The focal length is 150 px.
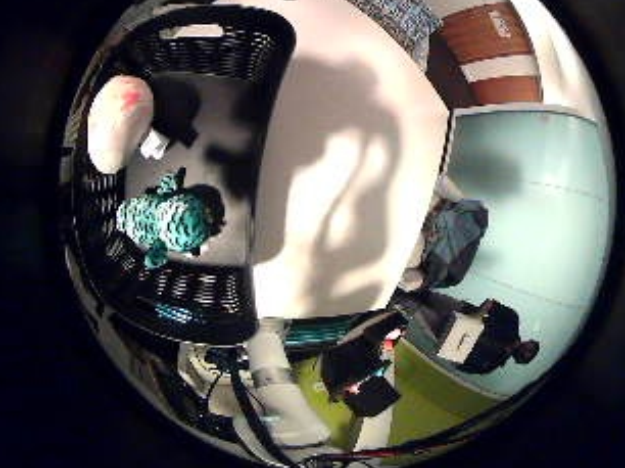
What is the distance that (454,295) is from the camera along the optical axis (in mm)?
1272

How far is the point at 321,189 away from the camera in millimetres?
269

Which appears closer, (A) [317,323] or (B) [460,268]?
(A) [317,323]

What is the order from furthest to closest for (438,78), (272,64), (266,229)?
(438,78)
(266,229)
(272,64)

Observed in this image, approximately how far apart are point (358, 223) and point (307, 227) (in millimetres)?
117

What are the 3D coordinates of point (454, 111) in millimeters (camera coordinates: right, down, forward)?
(2381, -1914, 1287)

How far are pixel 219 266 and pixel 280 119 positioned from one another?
269 mm

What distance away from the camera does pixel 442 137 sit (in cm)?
34.4

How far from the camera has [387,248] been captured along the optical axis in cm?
39.2

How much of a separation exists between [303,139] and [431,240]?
1.166 meters

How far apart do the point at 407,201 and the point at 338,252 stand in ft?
0.792

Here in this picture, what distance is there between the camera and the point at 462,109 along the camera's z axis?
112.5 cm

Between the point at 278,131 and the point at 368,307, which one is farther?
the point at 368,307

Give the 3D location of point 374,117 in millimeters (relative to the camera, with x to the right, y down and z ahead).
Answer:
(130, -245, 246)

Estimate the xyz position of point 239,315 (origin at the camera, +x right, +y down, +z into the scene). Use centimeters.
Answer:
(-9.7, 11.2, 19.0)

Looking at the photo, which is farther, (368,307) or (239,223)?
(368,307)

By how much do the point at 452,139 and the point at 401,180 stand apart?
251.6 centimetres

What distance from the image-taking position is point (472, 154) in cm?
115.7

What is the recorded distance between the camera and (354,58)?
17.5 centimetres

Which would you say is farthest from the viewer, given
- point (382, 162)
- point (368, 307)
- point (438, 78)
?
point (438, 78)

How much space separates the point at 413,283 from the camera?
34.97 inches

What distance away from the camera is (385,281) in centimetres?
44.4

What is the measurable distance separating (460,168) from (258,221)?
250.4 cm
